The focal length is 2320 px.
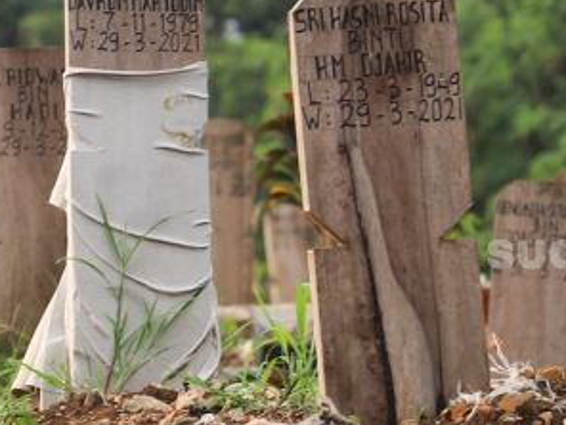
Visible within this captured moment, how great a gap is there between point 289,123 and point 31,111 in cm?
420

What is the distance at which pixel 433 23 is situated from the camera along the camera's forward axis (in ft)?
21.4

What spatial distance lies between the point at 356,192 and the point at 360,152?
0.37 ft

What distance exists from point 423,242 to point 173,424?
0.94 meters

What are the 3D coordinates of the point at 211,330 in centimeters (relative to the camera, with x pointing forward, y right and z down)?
(792, -24, 40)

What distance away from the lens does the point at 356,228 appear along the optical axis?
6392mm

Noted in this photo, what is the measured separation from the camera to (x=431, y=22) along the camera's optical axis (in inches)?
257

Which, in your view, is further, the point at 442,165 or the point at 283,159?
the point at 283,159

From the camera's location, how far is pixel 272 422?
6.48 m

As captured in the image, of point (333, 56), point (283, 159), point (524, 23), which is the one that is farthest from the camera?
point (524, 23)

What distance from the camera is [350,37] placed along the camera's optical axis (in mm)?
6440

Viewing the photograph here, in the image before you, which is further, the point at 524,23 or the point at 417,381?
the point at 524,23

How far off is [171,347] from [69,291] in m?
0.39

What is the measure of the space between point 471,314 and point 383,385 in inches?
13.5

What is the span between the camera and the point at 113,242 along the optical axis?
25.4ft

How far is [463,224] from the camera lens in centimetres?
1317

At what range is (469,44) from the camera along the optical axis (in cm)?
2922

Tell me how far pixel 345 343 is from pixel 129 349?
1541 mm

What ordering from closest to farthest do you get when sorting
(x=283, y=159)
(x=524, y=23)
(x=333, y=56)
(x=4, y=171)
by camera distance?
(x=333, y=56) → (x=4, y=171) → (x=283, y=159) → (x=524, y=23)

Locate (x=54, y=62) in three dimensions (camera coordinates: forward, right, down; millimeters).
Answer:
(8909, -877, -577)

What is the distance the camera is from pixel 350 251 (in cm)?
637

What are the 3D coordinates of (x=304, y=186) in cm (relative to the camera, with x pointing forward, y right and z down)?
(638, 6, -7)

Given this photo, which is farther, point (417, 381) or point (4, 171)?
point (4, 171)
